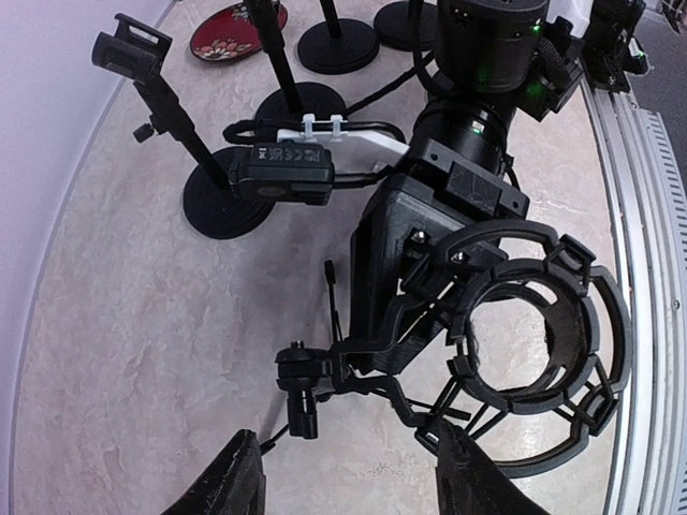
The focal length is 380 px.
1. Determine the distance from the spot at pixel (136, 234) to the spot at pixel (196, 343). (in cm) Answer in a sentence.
The estimated distance from the spot at pixel (196, 343) to the spot at pixel (136, 234) is 16.1 cm.
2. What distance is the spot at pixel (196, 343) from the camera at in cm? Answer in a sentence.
The spot at pixel (196, 343) is at a depth of 35.4 cm.
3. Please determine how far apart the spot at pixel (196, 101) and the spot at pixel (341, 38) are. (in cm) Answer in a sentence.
Going straight from the spot at pixel (196, 101) to the spot at pixel (341, 38) covers 21.7 cm.
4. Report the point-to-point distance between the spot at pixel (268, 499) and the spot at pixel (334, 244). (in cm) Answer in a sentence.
Between the spot at pixel (268, 499) and the spot at pixel (334, 244), the distance is 25.5 cm.
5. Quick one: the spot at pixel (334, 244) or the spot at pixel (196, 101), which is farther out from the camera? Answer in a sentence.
Looking at the spot at pixel (196, 101) and the spot at pixel (334, 244), the one further back is the spot at pixel (196, 101).
